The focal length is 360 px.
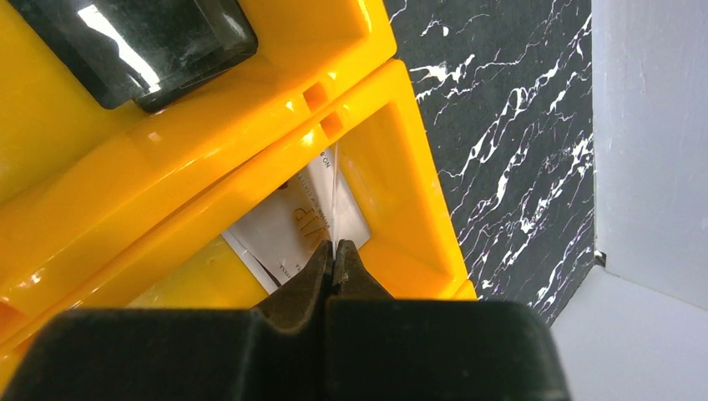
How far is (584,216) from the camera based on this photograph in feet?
1.58

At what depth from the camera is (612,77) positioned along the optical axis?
0.39 metres

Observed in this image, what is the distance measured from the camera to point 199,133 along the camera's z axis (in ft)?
0.32

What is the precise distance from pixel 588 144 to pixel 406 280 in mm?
361

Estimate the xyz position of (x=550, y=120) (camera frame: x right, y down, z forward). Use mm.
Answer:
(192, -82, 352)

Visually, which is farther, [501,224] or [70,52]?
[501,224]

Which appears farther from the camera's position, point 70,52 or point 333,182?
point 333,182

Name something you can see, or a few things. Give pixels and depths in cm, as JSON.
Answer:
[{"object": "thin card", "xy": [334, 192], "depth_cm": 19.3}, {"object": "yellow bin", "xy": [250, 159], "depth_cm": 10.1}]

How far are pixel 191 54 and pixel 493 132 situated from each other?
0.778ft

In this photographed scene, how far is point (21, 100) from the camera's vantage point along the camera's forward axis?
12.2 centimetres

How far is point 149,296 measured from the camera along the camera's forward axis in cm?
16.4

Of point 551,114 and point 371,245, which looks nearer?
point 371,245

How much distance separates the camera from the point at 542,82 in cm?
32.2

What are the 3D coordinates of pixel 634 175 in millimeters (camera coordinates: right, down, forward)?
(354, -36, 454)

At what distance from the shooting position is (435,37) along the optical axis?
22.9 cm

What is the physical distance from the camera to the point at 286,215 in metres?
0.18

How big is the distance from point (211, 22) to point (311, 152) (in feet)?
0.27

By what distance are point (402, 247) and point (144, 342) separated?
0.569 ft
